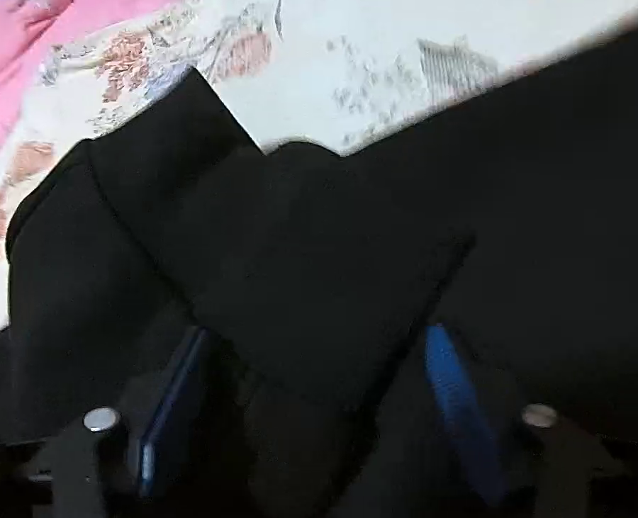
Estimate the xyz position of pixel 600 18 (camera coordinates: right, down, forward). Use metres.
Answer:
(0.149, -0.123, 0.169)

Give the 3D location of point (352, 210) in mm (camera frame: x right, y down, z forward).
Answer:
(11, -16, 145)

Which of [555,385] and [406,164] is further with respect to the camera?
[406,164]

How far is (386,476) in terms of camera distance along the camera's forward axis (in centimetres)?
10.2

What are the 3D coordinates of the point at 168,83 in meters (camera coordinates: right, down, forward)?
(-0.116, -0.133, 0.302)

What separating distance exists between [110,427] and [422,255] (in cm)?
9.8

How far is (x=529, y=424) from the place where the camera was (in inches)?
2.76

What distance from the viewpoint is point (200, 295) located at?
0.140 m

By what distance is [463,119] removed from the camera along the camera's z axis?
157 millimetres

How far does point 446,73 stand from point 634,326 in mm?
143

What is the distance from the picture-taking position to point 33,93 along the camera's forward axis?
0.377 m

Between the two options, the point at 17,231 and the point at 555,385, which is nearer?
the point at 555,385

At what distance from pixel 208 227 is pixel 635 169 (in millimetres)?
153

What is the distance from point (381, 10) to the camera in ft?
0.779

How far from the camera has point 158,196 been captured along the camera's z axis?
0.519 ft

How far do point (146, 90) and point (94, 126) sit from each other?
5.4 centimetres

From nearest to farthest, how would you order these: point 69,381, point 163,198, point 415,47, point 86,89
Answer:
point 69,381 < point 163,198 < point 415,47 < point 86,89

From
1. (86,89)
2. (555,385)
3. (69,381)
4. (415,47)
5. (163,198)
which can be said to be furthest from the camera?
(86,89)

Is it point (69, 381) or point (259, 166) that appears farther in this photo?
point (259, 166)

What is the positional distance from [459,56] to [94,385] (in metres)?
0.213

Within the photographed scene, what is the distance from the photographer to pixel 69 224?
15.8cm

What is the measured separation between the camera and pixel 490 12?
201 mm

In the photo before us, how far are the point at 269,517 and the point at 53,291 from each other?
112 mm
